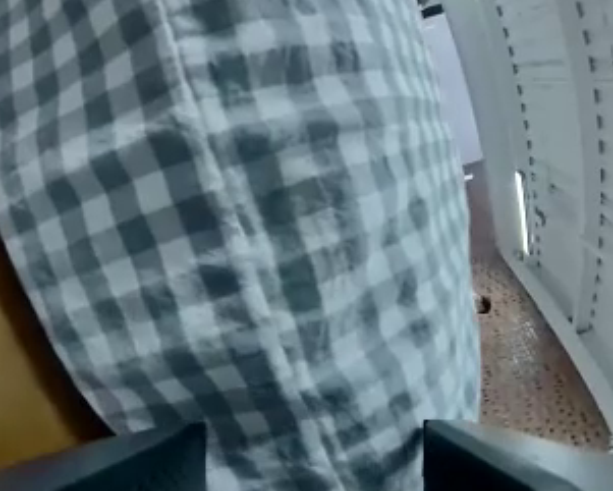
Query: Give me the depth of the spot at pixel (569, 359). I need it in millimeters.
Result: The camera is 2471 millimeters from the spot at pixel (569, 359).
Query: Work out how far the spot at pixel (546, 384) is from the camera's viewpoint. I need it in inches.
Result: Its depth is about 94.4 inches.
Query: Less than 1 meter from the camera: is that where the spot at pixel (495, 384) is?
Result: No.
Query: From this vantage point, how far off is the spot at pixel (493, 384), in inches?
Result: 104.6 inches.
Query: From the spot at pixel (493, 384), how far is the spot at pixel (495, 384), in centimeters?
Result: Straight line: 2.1 centimeters.
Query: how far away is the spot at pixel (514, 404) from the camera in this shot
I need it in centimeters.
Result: The spot at pixel (514, 404) sits about 239.8 centimeters away.
